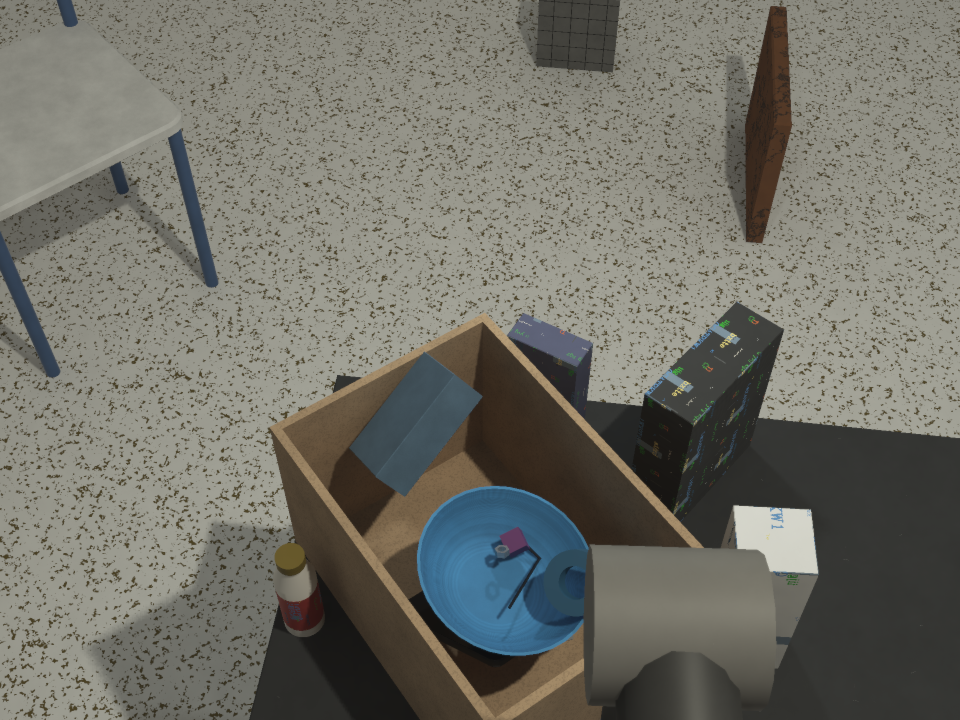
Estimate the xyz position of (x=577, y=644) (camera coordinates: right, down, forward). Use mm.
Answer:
(103, 301, 1304)

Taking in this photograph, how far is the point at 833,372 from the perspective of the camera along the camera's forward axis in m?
2.507

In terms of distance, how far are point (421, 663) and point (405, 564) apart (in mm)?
244

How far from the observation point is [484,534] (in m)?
1.253

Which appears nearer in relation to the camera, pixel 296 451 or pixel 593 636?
pixel 593 636

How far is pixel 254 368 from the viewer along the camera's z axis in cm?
251.5

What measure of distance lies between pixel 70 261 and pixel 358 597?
67.90 inches

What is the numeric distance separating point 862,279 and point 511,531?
5.507 ft

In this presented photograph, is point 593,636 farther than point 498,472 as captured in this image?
No

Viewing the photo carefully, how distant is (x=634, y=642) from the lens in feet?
2.248

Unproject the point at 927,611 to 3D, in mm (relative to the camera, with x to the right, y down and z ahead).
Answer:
(484, 272, 1331)

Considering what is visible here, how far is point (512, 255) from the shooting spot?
271.3 cm

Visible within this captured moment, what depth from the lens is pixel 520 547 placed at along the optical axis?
1.224 metres

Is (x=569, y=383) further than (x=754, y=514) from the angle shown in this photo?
Yes

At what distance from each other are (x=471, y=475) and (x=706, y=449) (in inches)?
11.13

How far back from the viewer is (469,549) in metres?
1.245

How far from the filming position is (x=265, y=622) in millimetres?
2159
